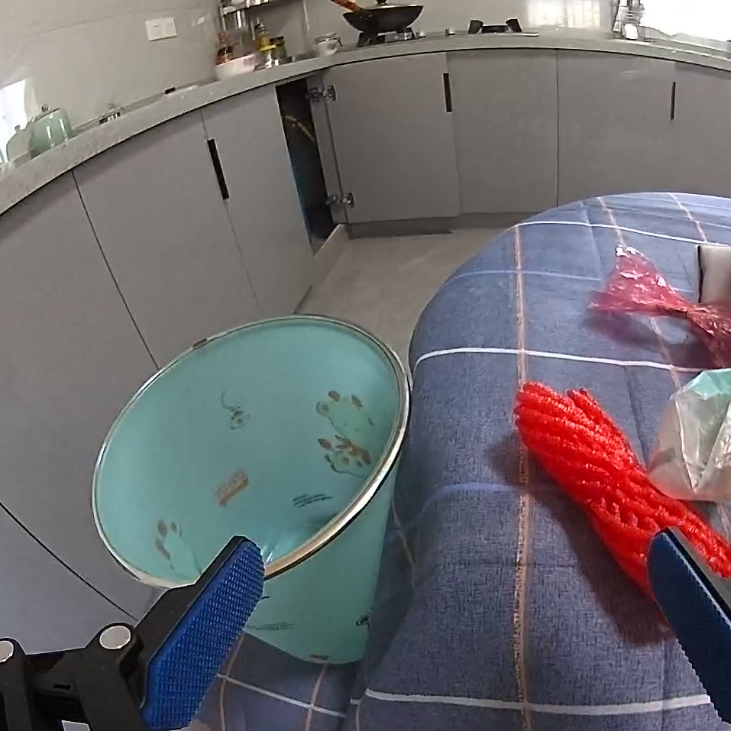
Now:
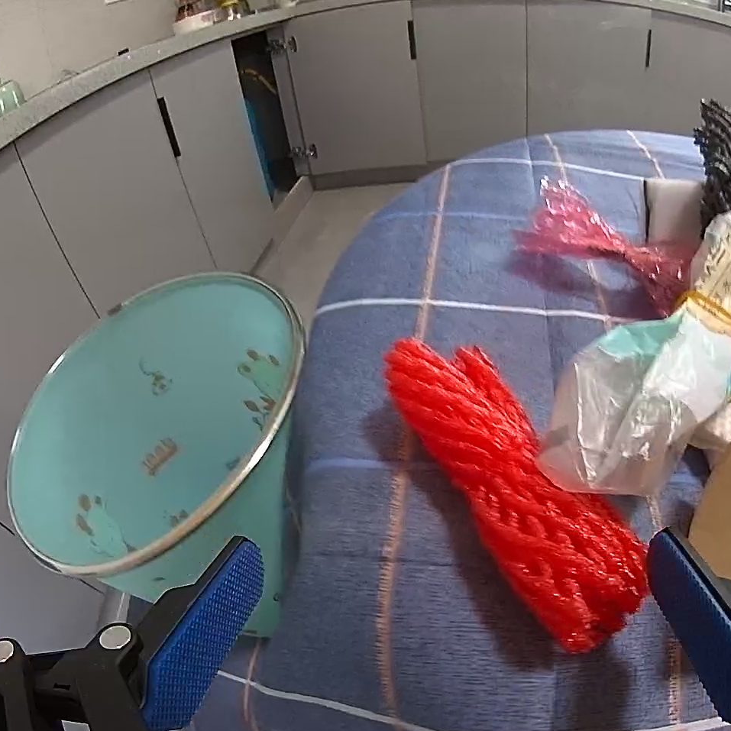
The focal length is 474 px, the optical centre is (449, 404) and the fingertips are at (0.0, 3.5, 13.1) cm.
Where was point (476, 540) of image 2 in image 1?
[597, 543]
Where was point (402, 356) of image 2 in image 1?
[531, 395]
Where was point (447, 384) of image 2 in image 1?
[572, 418]
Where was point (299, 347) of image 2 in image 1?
[402, 388]
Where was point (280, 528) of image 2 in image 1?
[381, 552]
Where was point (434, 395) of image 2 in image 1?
[562, 426]
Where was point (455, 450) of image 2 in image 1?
[580, 470]
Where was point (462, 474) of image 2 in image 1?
[584, 491]
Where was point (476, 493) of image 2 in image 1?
[598, 504]
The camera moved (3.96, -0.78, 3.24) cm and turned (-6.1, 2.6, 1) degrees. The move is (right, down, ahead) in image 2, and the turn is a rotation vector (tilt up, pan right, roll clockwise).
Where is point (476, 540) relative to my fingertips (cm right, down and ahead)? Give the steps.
Same point in image 1: (597, 543)
Lens distortion: too large to triangulate
Depth: about 14.5 cm
Right of the camera = (x - centre x) * depth / focal length = (476 - 449) * 14.5 / 474 = 0.8 cm
Down from the camera = (y - centre y) * depth / focal length = (540 - 404) * 14.5 / 474 = 4.2 cm
Offset = (right, down, depth) - fingertips = (0.8, 4.2, 14.5) - (0.0, 3.5, 13.1) = (0.8, 0.7, 1.4) cm
Between the fingers? maybe
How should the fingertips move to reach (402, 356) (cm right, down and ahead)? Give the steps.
Same point in image 1: (531, 395)
Lens distortion: small
Without the rotation = (531, 395) rotated by (6.1, -2.6, -1) degrees = (509, 343)
Disparity in x = 509 - 402 = 107 px
Pixels from centre = 509 - 449 = 60 px
Depth = (focal length * move right - pixels from centre * move ahead) / disparity = (474 * 3.96 - 60 * 3.24) / 107 = (1877.04 - 194.4) / 107 = 1682.64 / 107 = 15.7 cm
Right of the camera = (x - centre x) * depth / focal length = (402 - 449) * 15.7 / 474 = -1.6 cm
Down from the camera = (y - centre y) * depth / focal length = (356 - 404) * 15.7 / 474 = -1.6 cm
Offset = (right, down, depth) - fingertips = (-1.6, -1.6, 15.7) - (0.0, 3.5, 13.1) = (-1.6, -5.1, 2.6) cm
Between the fingers? no
